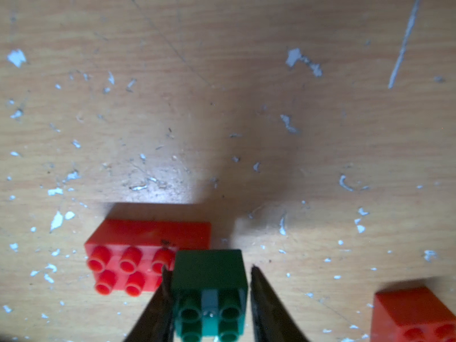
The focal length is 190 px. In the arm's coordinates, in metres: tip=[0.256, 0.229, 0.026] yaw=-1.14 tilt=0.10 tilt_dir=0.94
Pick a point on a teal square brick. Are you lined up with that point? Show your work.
Teal square brick: at (209, 279)
Going straight down, the gripper lands at: (209, 278)
Gap right in the picture ≈ 0.001 m
Gap up in the picture ≈ 0.017 m
Picture right, in the arm's axes = (cos(yaw), sin(yaw)) = (cos(-1.14), sin(-1.14)) = (0.418, -0.909)
Picture up, in the arm's axes = (-sin(yaw), cos(yaw)) = (0.909, 0.418)
Move = gap right × picture right + gap up × picture up = 0.001 × (0.418, -0.909) + 0.017 × (0.909, 0.418) = (0.016, 0.006) m
Goal = tip + move = (0.256, 0.229) + (0.016, 0.006) = (0.272, 0.235) m
Length of the move = √(0.016² + 0.006²) = 0.017 m
Lined up (within 0.02 m)? 0.017 < 0.02, so yes
